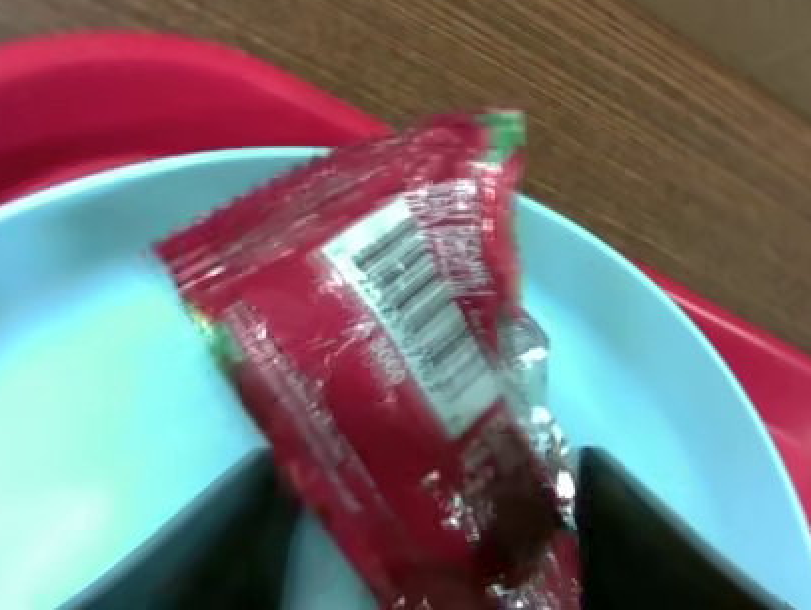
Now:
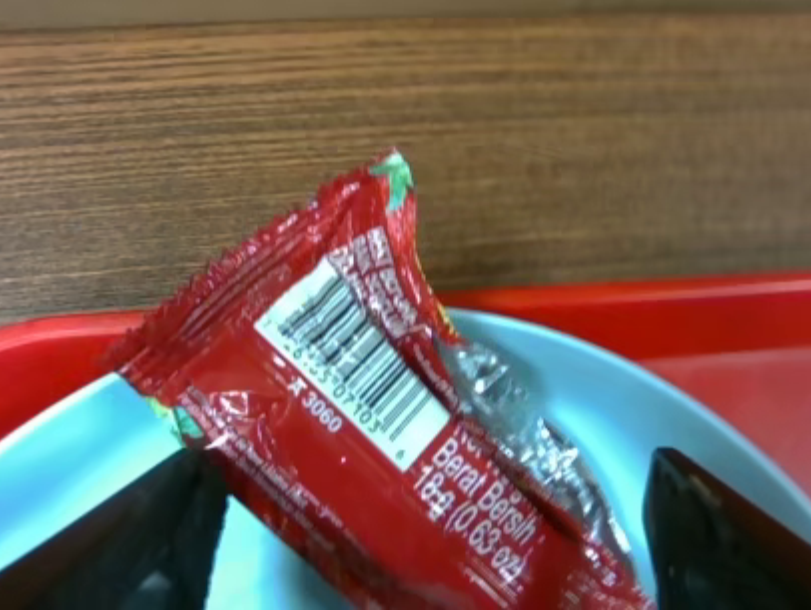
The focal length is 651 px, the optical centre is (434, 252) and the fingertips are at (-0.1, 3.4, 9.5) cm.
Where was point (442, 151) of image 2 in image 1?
[610, 127]
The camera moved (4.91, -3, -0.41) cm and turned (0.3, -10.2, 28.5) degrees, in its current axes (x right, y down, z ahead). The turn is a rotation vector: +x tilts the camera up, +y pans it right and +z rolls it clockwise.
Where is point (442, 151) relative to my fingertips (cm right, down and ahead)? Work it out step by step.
In image 1: (610, 127)
Lens distortion: small
With the camera's turn undone = (610, 127) rotated by (-0.3, 10.2, -28.5) degrees = (649, 22)
Parallax in x = 649 - 442 = 207 px
Pixels from centre = 649 - 434 = 215 px
Depth = (focal length * move right - pixels from centre * move ahead) / parallax = (651 * 4.91 - 215 * (-0.41)) / 207 = (3196.41 - (-88.15)) / 207 = 3284.56 / 207 = 15.9 cm
Right of the camera = (x - centre x) * depth / focal length = (442 - 434) * 15.9 / 651 = 0.2 cm
Down from the camera = (y - centre y) * depth / focal length = (151 - 252) * 15.9 / 651 = -2.5 cm
Offset = (right, down, depth) - fingertips = (0.2, -2.5, 15.9) - (-0.1, 3.4, 9.5) = (0.3, -5.9, 6.4) cm
Would closing now pinch that exact spot? no
